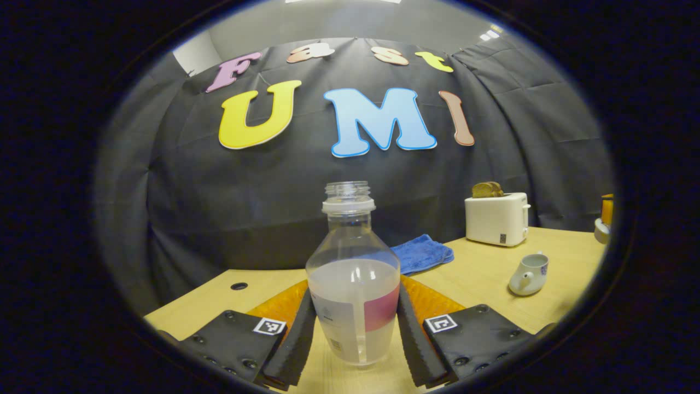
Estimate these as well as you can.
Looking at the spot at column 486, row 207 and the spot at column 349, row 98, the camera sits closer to the spot at column 486, row 207.
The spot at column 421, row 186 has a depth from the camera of 57.0 cm.
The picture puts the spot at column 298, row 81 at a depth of 54.1 cm.
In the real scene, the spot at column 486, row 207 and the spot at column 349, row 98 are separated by 64.4 cm, point to point.
